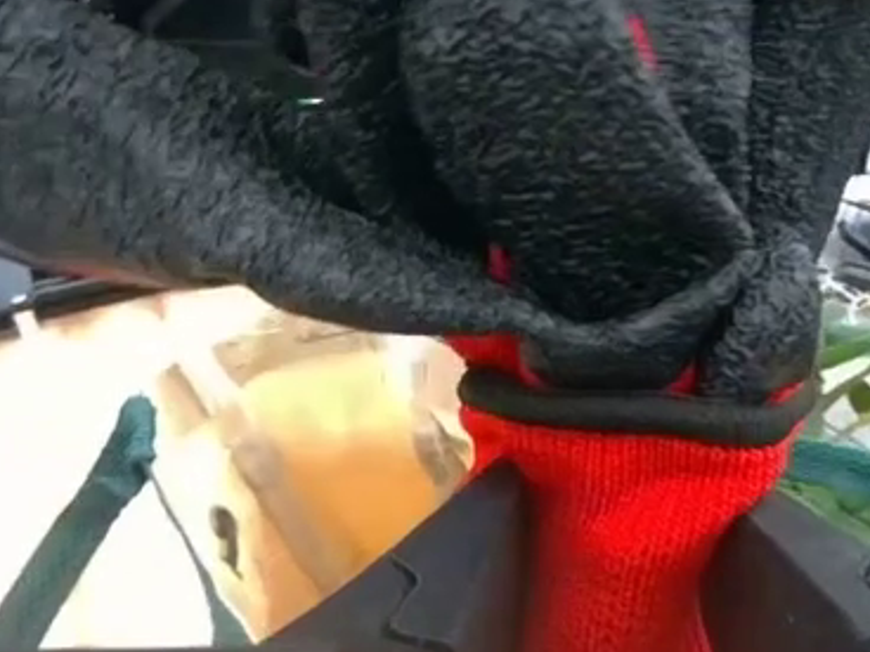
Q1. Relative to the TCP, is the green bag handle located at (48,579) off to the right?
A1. no

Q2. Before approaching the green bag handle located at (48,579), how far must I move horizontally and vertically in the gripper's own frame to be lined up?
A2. Left: 126 millimetres and down: 56 millimetres.

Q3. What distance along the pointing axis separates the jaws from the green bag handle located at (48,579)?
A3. About 53 millimetres.

